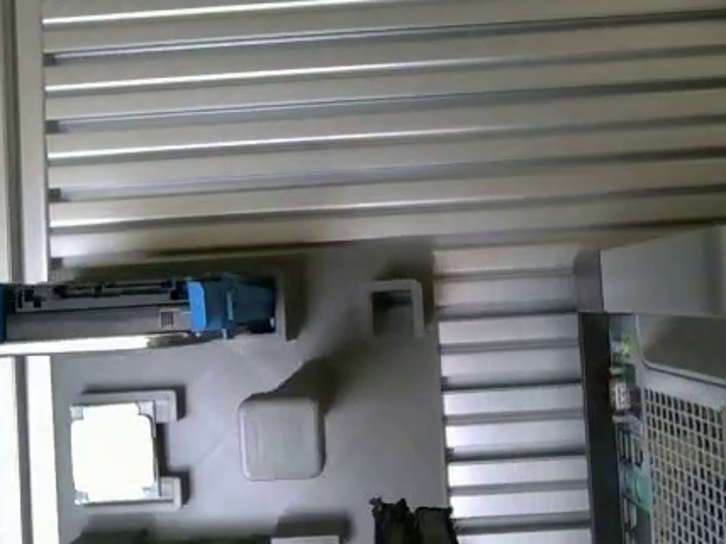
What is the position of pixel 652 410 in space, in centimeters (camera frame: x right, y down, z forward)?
(13.0, 6.3, 29.9)

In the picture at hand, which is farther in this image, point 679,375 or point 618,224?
point 618,224

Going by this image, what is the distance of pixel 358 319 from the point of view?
1.207 ft

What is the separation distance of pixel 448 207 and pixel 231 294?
0.178 m

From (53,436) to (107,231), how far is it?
0.398 ft

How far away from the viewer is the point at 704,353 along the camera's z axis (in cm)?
24.1

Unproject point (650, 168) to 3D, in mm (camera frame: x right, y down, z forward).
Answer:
(162, -58, 377)

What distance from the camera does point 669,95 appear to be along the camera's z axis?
37.9 centimetres

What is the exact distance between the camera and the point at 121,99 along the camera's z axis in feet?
1.266

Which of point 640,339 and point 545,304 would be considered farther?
point 545,304

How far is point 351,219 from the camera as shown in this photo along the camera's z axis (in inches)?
14.90

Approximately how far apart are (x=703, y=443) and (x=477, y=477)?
5.60 inches

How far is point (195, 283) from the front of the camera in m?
0.211

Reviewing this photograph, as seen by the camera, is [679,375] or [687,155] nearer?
[679,375]

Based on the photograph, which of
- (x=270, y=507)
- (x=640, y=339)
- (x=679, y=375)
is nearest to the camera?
(x=679, y=375)

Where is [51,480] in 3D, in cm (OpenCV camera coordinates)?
(-17.8, 11.9, 37.5)

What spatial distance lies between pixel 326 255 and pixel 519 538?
190 mm

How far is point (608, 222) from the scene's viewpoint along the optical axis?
0.376 metres

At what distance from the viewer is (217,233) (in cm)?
38.0

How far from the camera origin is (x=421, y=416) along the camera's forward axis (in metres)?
0.364

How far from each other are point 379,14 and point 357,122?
64 mm

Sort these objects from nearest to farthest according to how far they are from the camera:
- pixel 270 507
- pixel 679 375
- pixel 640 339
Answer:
pixel 679 375 → pixel 640 339 → pixel 270 507

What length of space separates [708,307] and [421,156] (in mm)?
197
